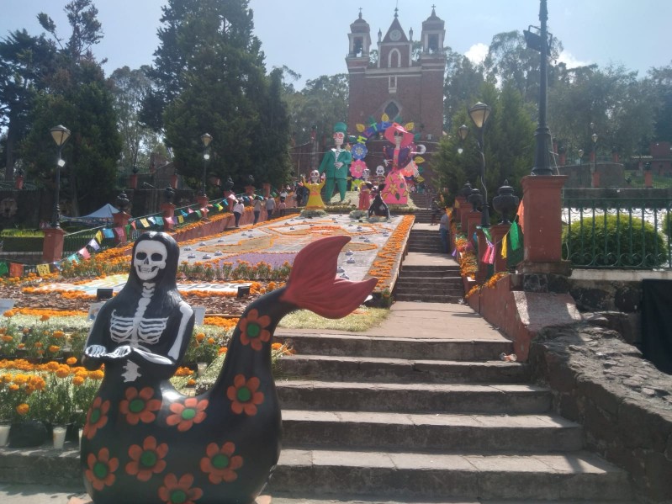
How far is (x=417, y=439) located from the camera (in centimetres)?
468

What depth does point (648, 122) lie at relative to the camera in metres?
44.2

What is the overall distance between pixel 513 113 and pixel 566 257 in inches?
615

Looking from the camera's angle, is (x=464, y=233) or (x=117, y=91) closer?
(x=464, y=233)

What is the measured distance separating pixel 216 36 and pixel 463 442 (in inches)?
1428

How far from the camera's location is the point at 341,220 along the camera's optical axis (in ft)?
78.2

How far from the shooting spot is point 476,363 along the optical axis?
231 inches

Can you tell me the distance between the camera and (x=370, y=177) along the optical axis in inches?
1698

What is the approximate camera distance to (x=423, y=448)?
184 inches

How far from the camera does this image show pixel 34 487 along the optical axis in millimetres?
4180

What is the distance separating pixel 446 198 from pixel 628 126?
95.6ft

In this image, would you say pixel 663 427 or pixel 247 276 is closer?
pixel 663 427

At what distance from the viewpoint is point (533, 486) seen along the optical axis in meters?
4.14

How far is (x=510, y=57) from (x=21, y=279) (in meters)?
56.2

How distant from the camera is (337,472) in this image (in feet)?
13.6

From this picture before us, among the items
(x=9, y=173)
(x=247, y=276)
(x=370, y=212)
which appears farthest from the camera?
(x=9, y=173)

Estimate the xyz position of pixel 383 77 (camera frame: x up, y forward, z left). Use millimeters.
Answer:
(18161, 57142, -4914)

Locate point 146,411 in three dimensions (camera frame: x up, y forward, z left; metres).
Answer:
(-0.90, 3.10, 1.07)

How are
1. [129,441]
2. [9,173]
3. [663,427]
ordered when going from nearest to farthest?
[129,441]
[663,427]
[9,173]

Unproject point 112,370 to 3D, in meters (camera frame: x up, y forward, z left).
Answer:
(-0.69, 3.20, 1.31)

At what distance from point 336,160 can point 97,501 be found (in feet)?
98.2

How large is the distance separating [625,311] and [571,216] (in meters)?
1.71

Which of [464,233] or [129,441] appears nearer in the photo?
[129,441]
